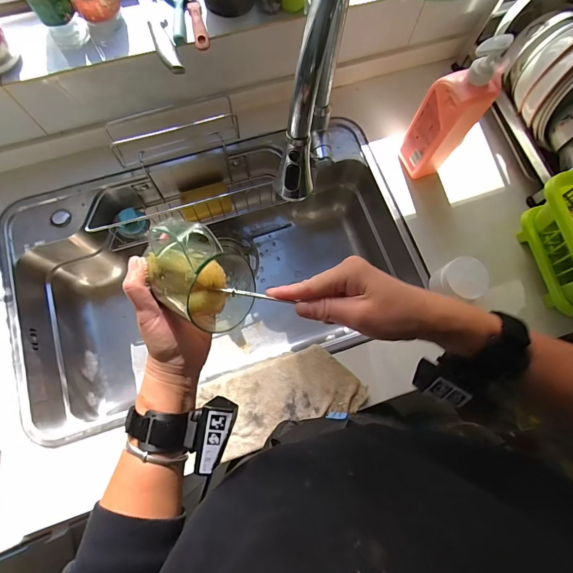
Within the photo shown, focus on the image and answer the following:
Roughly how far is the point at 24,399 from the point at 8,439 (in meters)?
0.07

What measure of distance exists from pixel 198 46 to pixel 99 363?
72.6 centimetres

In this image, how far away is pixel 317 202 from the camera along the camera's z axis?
907 mm

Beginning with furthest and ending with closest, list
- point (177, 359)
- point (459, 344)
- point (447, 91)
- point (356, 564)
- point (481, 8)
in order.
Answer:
1. point (481, 8)
2. point (447, 91)
3. point (177, 359)
4. point (459, 344)
5. point (356, 564)

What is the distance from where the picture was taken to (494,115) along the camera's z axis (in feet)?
2.42

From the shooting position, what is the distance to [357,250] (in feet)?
2.94

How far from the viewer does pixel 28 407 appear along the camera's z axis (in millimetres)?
602

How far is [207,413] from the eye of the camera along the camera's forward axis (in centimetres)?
33.1

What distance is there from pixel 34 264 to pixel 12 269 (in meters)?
0.04

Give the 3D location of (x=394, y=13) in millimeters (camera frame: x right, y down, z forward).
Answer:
(219, -554, 680)

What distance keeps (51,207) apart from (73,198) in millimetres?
48

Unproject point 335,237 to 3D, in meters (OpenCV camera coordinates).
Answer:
(0.138, -0.137, 0.943)

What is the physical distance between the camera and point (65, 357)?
0.73 metres

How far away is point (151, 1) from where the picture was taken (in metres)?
0.61

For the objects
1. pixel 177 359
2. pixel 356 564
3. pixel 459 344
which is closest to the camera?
pixel 356 564

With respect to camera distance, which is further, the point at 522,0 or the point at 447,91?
the point at 522,0

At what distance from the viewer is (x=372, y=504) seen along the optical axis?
10.13 inches

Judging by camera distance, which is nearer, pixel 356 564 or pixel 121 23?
pixel 356 564

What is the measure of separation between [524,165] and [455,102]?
29.8cm

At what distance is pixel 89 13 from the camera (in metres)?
0.56

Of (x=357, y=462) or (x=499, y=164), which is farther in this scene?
(x=499, y=164)

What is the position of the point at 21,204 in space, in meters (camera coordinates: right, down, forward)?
(-0.556, -0.171, 0.703)

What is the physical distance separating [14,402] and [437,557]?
27.72 inches
